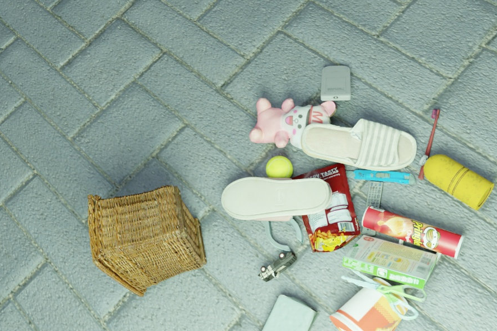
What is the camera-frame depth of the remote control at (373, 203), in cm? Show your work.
Edge pixels: (376, 181), (369, 235)
Real span across the view ~ 12.6 cm
Apparent span = sqrt((376 - 369)**2 + (235 - 181)**2) = 54 px
Focal length ~ 510 px
Depth = focal length * real span / apparent span = 510 * 12.6 / 54 = 119.0 cm
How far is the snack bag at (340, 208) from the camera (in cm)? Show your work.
Edge pixels: (317, 168), (337, 249)
Real span across the view ~ 19.1 cm
Apparent span = sqrt((337 - 317)**2 + (249 - 168)**2) = 83 px
Depth = focal length * real span / apparent span = 510 * 19.1 / 83 = 117.4 cm
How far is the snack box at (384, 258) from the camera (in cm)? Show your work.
Edge pixels: (349, 249), (432, 272)
Real span across the view ~ 17.5 cm
Apparent span = sqrt((432 - 349)**2 + (272 - 249)**2) = 86 px
Depth = focal length * real span / apparent span = 510 * 17.5 / 86 = 103.8 cm
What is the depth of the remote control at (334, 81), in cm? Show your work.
Edge pixels: (335, 65), (335, 101)
Real span across the view ~ 9.1 cm
Apparent span = 101 - 65 = 36 px
Depth = focal length * real span / apparent span = 510 * 9.1 / 36 = 128.9 cm
